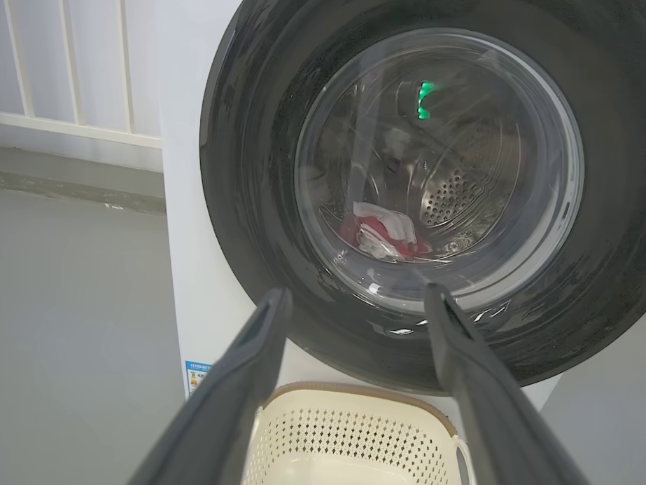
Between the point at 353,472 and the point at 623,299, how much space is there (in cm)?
44.0

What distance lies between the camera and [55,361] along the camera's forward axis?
2.126 feet

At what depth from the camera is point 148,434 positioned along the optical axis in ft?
1.790

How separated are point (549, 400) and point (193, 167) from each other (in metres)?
0.771

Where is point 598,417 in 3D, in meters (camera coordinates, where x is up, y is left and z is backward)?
(-0.358, -0.556, -0.617)

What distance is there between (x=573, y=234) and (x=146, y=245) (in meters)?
1.022

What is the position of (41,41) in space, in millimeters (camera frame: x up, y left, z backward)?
(566, 793, -1001)

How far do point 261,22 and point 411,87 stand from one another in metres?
0.153

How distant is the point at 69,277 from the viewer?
0.858m

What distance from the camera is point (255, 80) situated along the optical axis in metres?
0.305

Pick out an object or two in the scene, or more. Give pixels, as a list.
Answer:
- drum [459, 195]

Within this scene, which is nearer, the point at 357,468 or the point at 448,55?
the point at 448,55

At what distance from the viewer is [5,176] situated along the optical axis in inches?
43.57

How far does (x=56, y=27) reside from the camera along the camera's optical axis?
98.4cm

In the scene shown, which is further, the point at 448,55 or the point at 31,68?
the point at 31,68

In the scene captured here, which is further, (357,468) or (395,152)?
(357,468)

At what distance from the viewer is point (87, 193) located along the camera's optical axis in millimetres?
1121

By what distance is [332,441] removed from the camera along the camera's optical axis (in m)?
0.525
